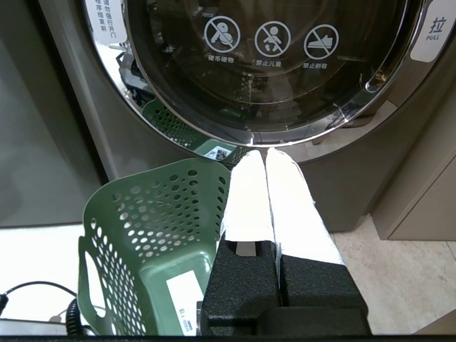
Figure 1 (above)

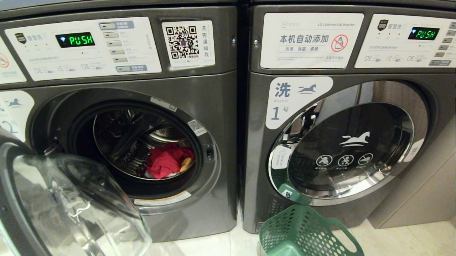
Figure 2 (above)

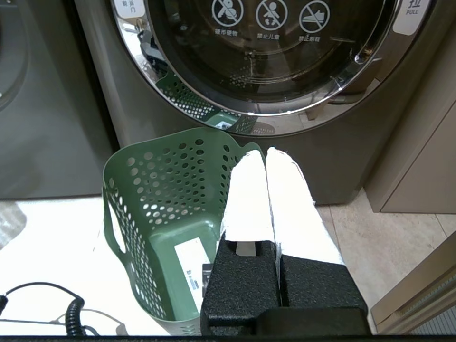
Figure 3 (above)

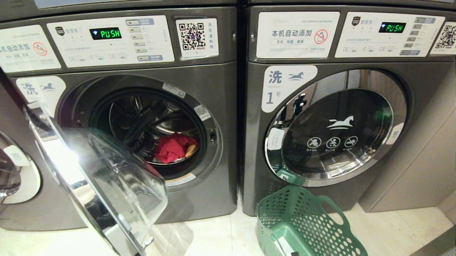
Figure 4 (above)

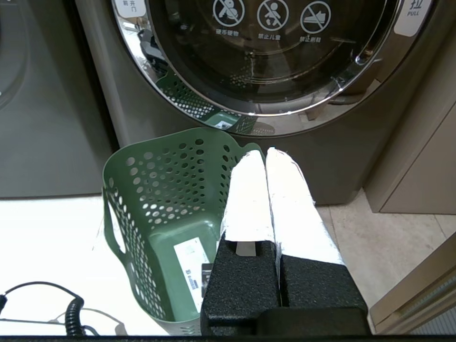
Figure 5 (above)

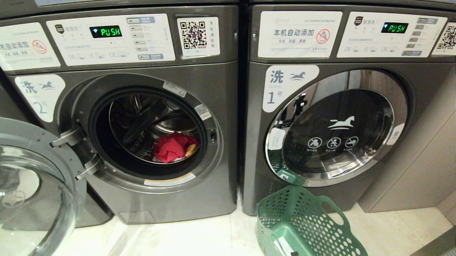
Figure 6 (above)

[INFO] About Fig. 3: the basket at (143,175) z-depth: 690 millimeters.
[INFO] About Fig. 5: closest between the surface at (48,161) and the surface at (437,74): The surface at (437,74).
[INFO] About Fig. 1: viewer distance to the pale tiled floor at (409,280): 776 millimeters.
